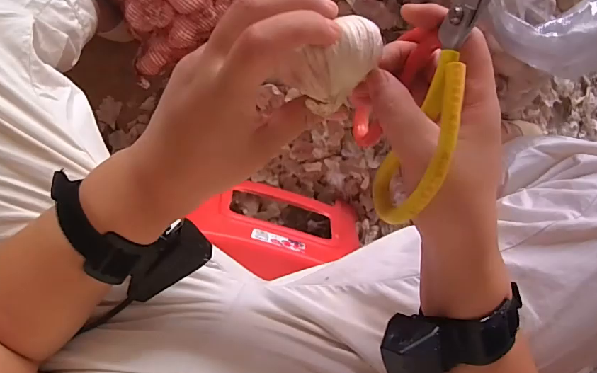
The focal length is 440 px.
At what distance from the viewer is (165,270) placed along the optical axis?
0.297 m

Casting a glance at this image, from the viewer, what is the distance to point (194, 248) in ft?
0.977

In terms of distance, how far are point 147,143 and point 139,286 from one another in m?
0.124

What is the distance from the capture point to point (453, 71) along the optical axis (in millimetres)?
201

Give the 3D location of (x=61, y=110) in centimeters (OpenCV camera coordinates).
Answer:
(-21.5, -7.1, 35.5)

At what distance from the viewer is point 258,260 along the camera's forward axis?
42.5 centimetres

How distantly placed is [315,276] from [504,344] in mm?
183

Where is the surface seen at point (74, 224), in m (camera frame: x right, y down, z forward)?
(-0.139, 0.024, 0.246)

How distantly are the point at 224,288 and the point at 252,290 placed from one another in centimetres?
2.5

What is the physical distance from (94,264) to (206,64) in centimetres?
14.3

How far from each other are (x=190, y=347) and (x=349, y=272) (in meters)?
0.154

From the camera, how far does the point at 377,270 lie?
1.230ft

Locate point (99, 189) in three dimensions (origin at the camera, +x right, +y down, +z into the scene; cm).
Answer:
(-11.9, 0.2, 24.4)

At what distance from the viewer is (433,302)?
26.0 cm

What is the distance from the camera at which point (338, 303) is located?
361 millimetres

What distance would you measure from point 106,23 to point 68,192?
49.1 centimetres

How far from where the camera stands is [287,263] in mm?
438

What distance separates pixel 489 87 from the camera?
0.223m
